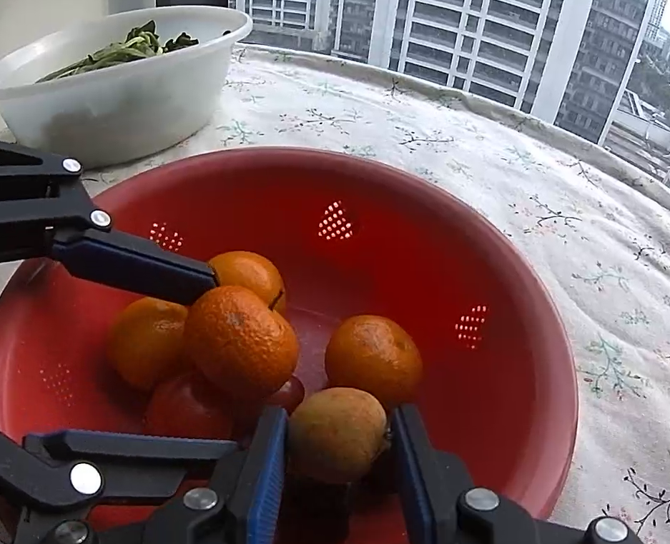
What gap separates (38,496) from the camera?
0.070 metres

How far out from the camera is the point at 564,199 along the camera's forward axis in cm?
31.9

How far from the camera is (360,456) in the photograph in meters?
0.107

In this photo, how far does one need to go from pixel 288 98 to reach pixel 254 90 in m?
0.040

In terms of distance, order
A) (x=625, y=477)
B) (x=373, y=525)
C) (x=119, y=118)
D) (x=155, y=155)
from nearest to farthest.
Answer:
(x=373, y=525)
(x=625, y=477)
(x=119, y=118)
(x=155, y=155)

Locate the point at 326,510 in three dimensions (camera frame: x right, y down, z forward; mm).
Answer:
(-3, 81, 134)

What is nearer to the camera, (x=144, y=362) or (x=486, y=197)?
(x=144, y=362)

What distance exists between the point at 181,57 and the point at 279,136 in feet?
0.367

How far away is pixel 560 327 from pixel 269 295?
0.110 meters

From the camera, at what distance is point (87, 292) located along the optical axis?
0.512 ft

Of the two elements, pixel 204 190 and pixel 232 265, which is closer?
pixel 232 265

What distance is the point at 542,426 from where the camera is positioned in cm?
11.7

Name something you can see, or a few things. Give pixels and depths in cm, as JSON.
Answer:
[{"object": "brown-green round fruit", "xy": [337, 430], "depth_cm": 10.8}, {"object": "red colander bowl", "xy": [515, 310], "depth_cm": 15.4}, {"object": "white tub", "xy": [120, 97], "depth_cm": 24.5}]

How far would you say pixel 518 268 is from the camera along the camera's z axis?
162 mm

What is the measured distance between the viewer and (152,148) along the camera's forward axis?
0.970 ft

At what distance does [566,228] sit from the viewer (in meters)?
0.290

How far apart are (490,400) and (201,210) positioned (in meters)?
0.149

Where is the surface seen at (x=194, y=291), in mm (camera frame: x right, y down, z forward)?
(-47, 6, 143)
